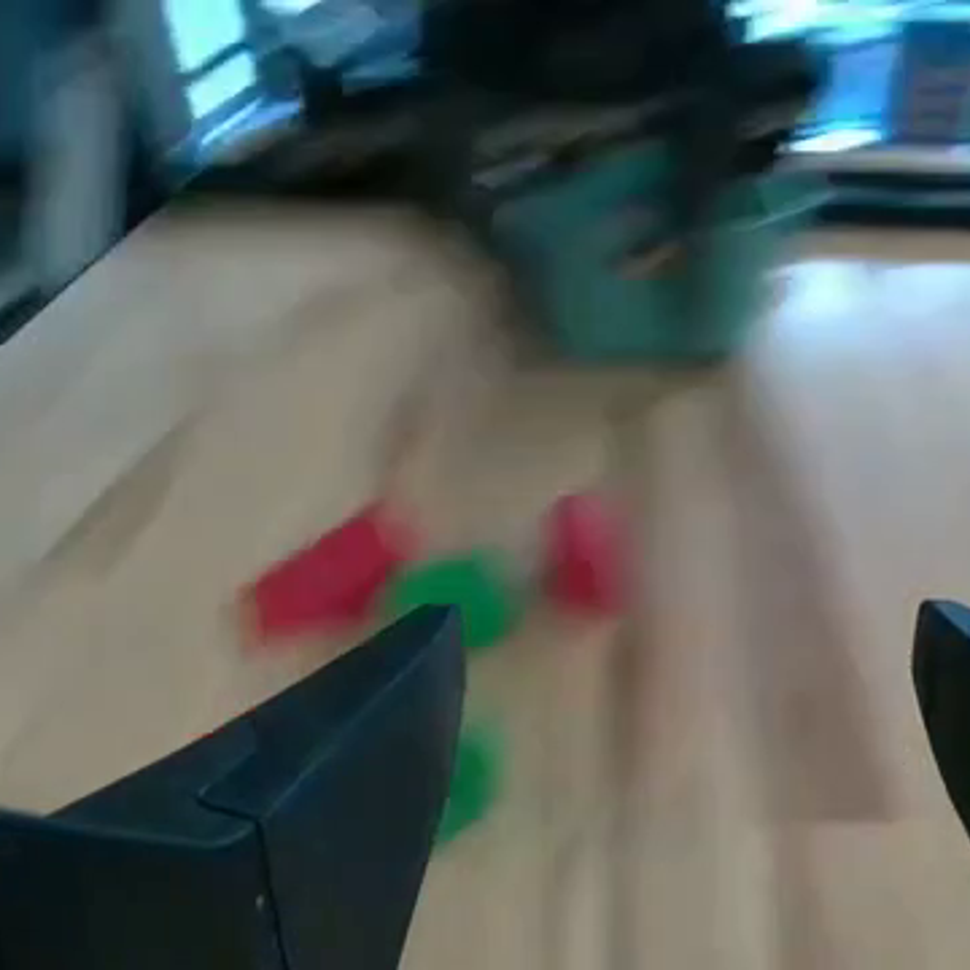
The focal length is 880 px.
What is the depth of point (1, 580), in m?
0.321
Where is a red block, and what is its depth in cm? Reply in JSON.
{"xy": [316, 591], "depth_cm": 30.5}
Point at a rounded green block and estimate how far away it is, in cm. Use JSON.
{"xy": [459, 580], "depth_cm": 30.0}
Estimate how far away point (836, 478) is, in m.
0.388
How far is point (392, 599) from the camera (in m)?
0.293
